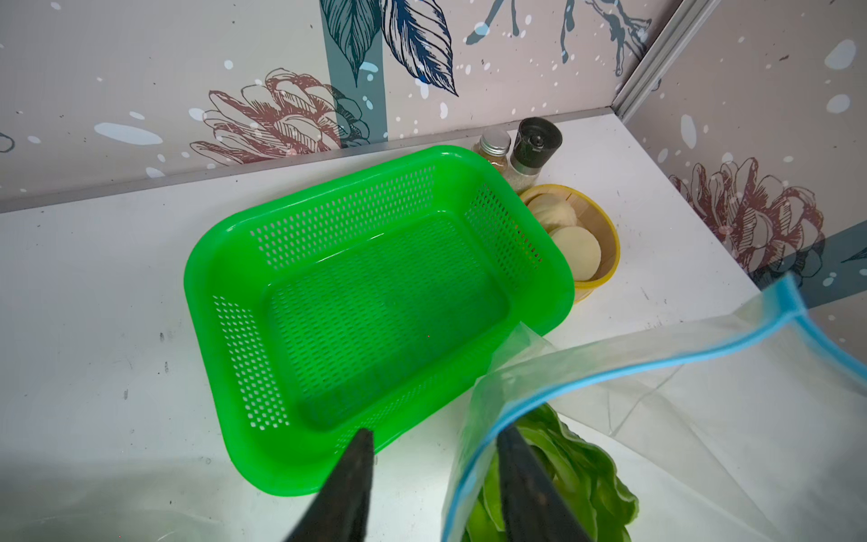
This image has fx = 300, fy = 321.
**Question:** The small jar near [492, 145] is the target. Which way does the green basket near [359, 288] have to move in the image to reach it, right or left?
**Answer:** right

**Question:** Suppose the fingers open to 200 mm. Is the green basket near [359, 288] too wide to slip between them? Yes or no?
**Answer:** yes

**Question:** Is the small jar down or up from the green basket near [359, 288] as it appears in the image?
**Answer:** up

